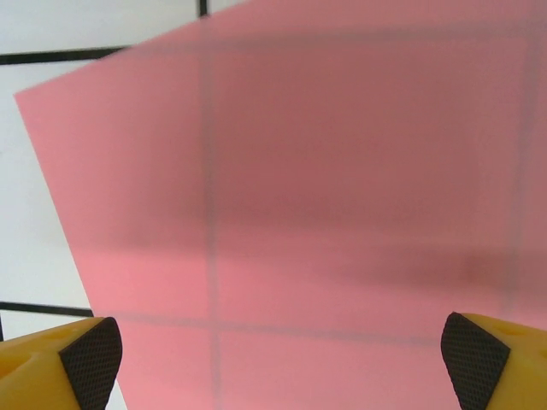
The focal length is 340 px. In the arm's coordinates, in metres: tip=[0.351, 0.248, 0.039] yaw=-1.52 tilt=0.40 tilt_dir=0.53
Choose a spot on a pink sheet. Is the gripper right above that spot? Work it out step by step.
Pink sheet: pixel (289, 183)
Going straight down, the gripper lands at: (295, 295)
Error right in the image ≈ -0.002 m
Error up in the image ≈ 0.040 m
Image right, in the arm's axes = (cos(yaw), sin(yaw)) = (cos(-1.52), sin(-1.52)) = (0.051, -0.999)
Image up, in the arm's axes = (-sin(yaw), cos(yaw)) = (0.999, 0.051)
Move = error right · image right + error up · image up = -0.002 · (0.051, -0.999) + 0.040 · (0.999, 0.051) = (0.040, 0.004) m
Target = tip + move = (0.351, 0.248) + (0.040, 0.004) = (0.391, 0.252) m
Distance to move = √(0.040² + 0.004²) = 0.040 m
Lined up (within 0.02 m)? 0.040 ≥ 0.02, so no
